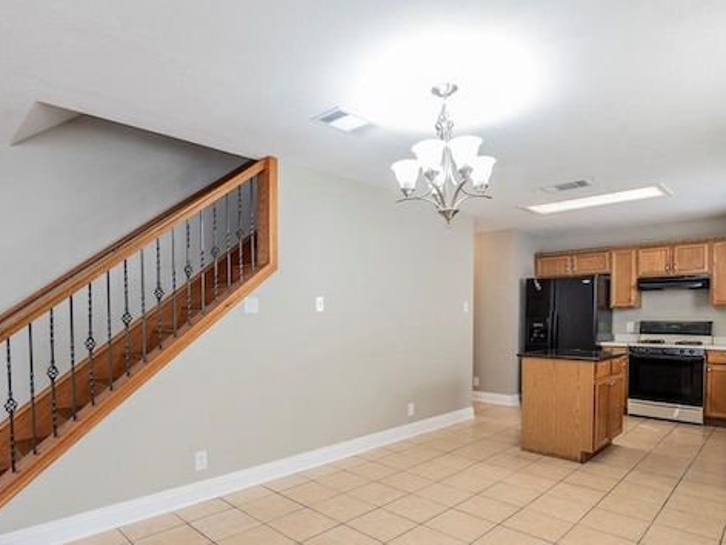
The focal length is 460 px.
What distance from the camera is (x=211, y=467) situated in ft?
10.5

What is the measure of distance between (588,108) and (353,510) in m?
2.87

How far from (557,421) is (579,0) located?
3.38 metres

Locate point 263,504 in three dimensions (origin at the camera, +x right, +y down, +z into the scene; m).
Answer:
(-0.67, 1.56, 3.05)

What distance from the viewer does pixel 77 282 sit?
8.64 ft

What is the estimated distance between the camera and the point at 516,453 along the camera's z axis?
417 cm

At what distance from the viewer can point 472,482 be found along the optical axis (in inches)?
136

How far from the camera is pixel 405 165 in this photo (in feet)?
9.08

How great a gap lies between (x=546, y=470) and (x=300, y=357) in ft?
7.24

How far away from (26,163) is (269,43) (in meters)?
2.47

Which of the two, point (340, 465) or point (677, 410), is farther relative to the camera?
point (677, 410)

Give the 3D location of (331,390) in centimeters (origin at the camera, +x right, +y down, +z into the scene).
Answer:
(-28, 103, 398)

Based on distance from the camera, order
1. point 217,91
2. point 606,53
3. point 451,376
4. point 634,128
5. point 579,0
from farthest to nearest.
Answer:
1. point 451,376
2. point 634,128
3. point 217,91
4. point 606,53
5. point 579,0

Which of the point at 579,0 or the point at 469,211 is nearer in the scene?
the point at 579,0

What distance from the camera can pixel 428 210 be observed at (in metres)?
5.07

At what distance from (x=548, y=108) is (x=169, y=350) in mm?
2792

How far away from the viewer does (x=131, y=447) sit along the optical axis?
2822mm

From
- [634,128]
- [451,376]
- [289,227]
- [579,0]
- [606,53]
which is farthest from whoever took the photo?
[451,376]

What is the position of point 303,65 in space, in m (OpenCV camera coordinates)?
(-0.29, -1.00, 2.24)

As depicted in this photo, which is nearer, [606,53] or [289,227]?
[606,53]

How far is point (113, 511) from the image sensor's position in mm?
2716

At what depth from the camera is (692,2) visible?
178 centimetres

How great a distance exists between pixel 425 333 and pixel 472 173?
2.66m
